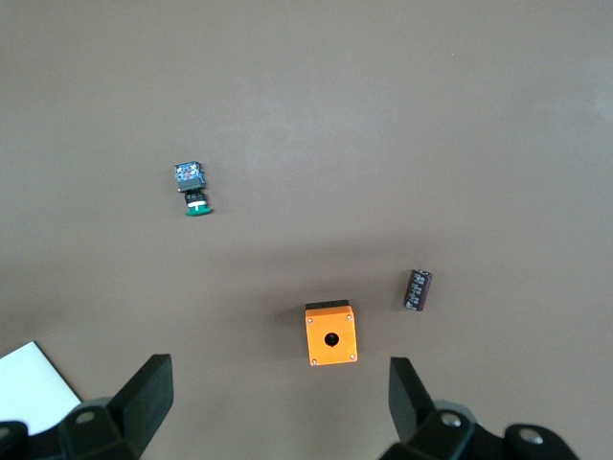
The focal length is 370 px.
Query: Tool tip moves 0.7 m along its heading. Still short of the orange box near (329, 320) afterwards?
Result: no
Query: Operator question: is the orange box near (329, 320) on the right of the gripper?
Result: yes
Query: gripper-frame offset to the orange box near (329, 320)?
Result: 0.044 m to the right; 0.118 m down; 0.379 m forward
